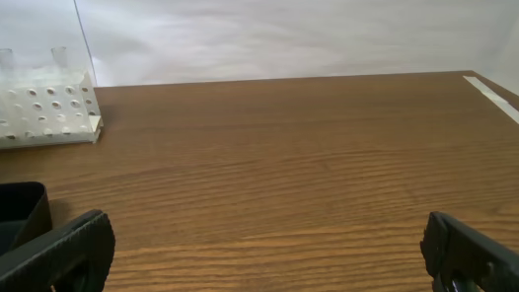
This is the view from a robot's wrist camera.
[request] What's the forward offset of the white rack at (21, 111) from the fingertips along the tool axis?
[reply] Close to 290 millimetres.
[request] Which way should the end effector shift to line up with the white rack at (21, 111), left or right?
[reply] Left!
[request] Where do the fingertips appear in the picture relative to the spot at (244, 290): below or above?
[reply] The fingertips appear above the spot at (244, 290) in the picture.
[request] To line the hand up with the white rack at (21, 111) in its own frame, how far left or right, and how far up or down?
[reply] It's 316 millimetres to the left and 97 millimetres down.
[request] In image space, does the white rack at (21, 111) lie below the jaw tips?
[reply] No.
